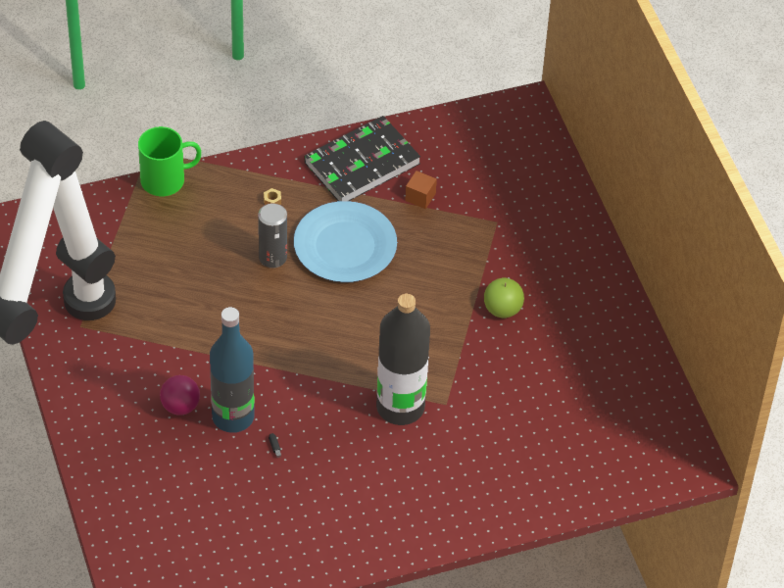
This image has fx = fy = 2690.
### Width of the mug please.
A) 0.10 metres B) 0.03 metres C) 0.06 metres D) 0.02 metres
A) 0.10 metres

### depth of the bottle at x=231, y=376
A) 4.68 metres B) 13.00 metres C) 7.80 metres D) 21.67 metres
A) 4.68 metres

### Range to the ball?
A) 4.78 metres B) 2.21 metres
A) 4.78 metres

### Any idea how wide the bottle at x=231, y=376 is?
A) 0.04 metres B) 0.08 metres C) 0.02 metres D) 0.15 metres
B) 0.08 metres

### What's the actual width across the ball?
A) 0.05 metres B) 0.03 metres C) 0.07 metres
C) 0.07 metres

